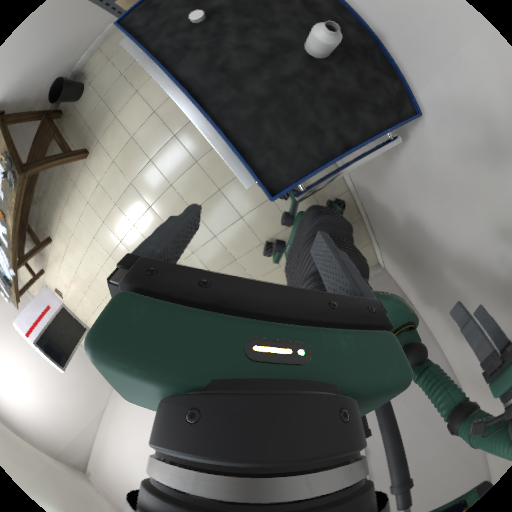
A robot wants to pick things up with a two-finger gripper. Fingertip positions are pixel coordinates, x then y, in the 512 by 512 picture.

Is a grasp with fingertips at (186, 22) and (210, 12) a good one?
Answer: Yes

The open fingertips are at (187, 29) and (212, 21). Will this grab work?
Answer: No

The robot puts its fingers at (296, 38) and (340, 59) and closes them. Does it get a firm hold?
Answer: No

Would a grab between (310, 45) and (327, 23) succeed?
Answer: Yes

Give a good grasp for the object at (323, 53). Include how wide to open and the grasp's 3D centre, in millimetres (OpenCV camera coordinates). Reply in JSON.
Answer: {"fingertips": [[303, 26], [346, 47]], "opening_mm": 85, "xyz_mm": [123, -388, 180]}

